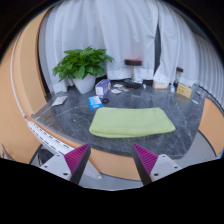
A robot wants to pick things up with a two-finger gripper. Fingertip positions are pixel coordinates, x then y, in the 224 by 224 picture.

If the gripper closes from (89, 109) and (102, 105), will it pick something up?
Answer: No

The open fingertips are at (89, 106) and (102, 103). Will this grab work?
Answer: Yes

